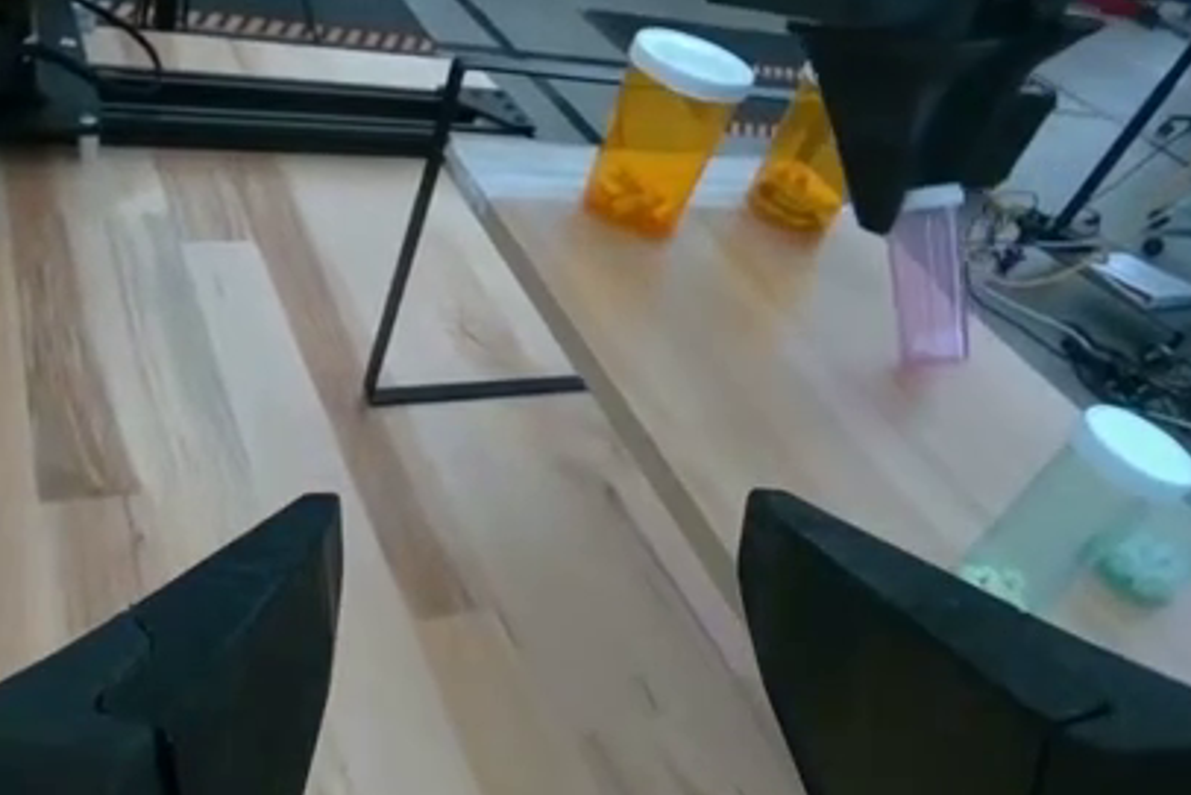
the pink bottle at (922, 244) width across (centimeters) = 2.4
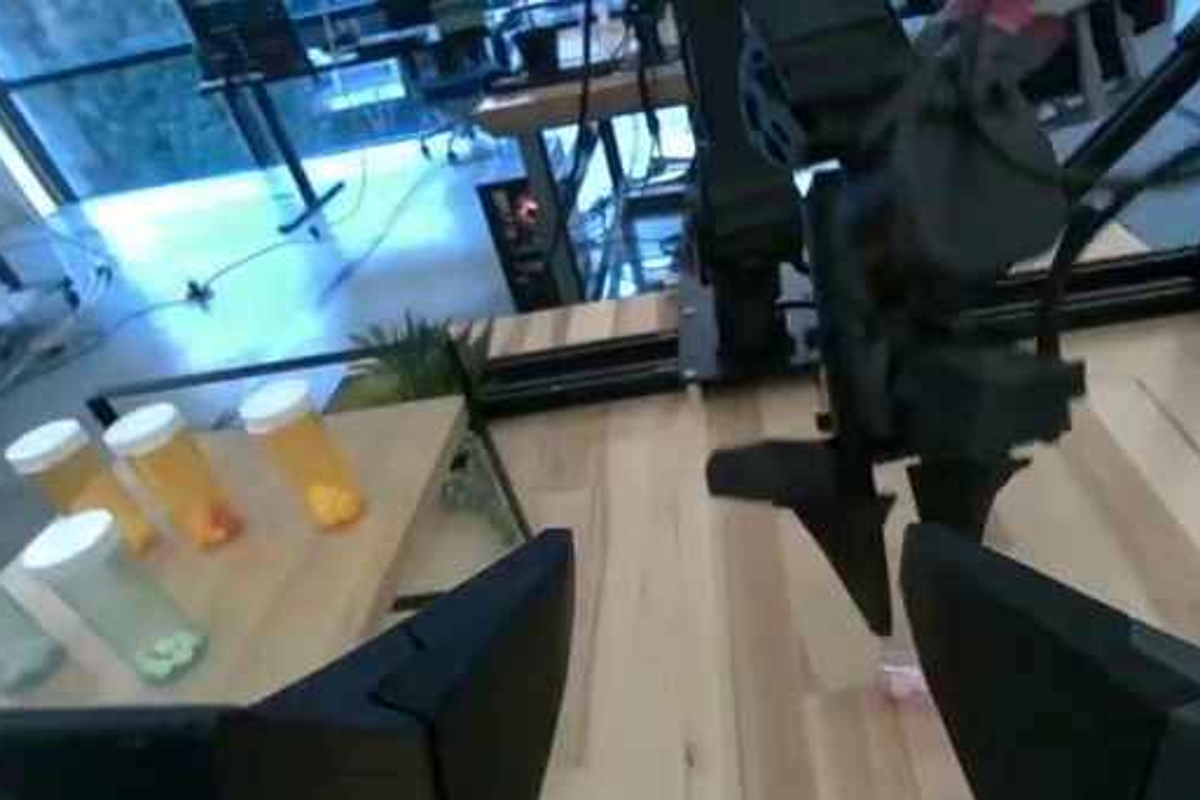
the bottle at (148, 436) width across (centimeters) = 2.3
